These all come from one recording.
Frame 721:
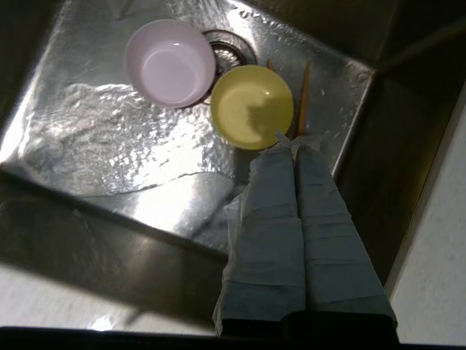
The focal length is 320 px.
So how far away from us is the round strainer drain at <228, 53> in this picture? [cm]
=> The camera is 49.8 cm from the round strainer drain at <228, 53>.
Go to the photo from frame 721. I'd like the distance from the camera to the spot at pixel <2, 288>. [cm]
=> I'd say 26.9 cm.
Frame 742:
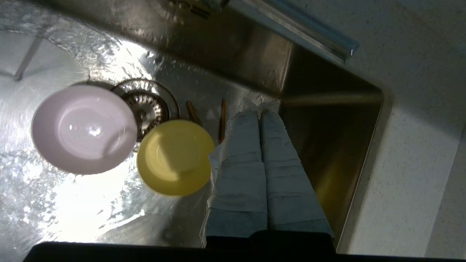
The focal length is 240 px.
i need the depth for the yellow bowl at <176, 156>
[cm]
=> I'd say 39.1 cm.
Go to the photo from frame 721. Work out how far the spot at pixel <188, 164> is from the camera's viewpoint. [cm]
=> The depth is 49.8 cm.
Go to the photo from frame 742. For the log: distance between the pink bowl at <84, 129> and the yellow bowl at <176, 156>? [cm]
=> Around 14.0 cm.
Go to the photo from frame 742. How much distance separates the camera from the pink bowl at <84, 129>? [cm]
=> Somewhere near 33.9 cm.
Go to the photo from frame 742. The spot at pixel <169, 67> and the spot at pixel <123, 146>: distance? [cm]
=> Roughly 14.2 cm.
